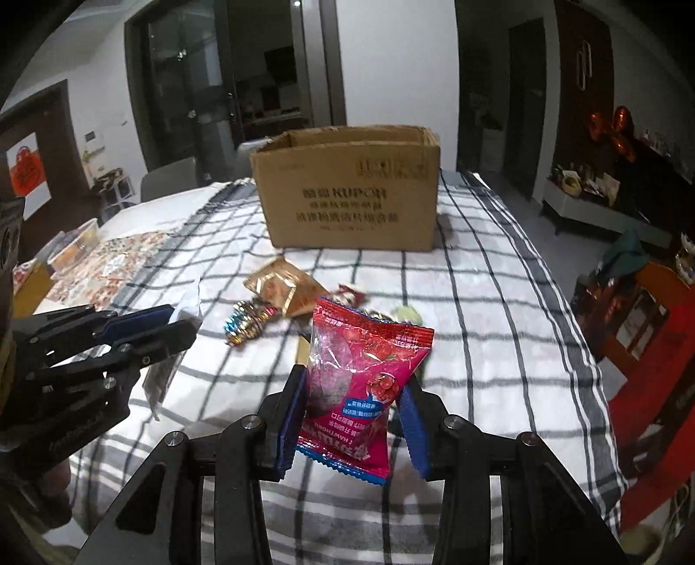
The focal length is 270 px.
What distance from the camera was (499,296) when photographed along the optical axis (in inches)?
11.27

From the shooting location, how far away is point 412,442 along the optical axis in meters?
0.082

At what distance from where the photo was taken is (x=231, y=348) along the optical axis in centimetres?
26.1

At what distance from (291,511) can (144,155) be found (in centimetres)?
233.1

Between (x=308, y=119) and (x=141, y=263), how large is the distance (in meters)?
1.473

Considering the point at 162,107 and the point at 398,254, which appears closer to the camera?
the point at 398,254

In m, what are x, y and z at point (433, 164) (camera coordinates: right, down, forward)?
(0.092, -0.153, 0.265)

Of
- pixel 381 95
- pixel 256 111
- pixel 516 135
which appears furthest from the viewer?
pixel 256 111

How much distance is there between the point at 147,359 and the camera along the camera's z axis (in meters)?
0.107

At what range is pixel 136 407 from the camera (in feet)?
0.665

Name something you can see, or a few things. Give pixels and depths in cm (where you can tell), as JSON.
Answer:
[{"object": "red snack bag", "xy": [362, 378], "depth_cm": 10.6}, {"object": "food tub", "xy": [75, 243]}]

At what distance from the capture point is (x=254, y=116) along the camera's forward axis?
9.797 ft

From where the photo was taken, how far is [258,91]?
9.198 feet

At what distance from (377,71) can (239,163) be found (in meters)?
0.888

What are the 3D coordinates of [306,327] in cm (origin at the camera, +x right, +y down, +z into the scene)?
(-4.7, 3.0, 27.5)

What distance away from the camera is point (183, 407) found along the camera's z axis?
0.209 m

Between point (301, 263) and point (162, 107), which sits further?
point (162, 107)

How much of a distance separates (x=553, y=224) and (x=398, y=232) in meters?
2.387
